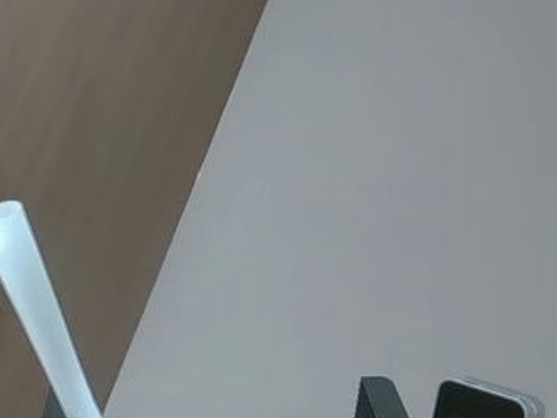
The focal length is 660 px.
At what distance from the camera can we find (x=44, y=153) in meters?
0.598

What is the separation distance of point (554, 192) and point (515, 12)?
0.688ft

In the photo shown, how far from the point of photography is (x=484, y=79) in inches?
30.16

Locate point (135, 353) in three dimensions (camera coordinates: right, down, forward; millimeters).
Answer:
(-188, 189, 843)

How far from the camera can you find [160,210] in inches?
33.22

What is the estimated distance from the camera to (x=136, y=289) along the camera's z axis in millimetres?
839

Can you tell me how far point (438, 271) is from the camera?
726 millimetres

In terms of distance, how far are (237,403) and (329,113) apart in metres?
0.368

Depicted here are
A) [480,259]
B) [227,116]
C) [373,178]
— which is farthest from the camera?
[227,116]

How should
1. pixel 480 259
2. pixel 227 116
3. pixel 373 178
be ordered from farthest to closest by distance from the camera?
pixel 227 116 > pixel 373 178 > pixel 480 259

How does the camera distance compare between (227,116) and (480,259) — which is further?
(227,116)

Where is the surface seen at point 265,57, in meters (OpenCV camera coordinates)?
(-0.019, -0.196, 0.892)

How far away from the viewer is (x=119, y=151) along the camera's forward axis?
718mm

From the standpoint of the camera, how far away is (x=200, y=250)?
2.778 ft

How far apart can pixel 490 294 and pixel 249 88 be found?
402 mm

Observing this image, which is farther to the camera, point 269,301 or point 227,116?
point 227,116

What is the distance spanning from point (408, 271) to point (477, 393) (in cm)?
44.3

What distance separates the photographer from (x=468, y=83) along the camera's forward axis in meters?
0.772

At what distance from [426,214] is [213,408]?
13.21 inches

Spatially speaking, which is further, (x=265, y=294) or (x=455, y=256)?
(x=265, y=294)

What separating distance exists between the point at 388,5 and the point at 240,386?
49.2cm

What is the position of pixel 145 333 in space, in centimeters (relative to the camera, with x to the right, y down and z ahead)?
(-17.5, 16.3, 84.6)

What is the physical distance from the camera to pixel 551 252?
68.9cm
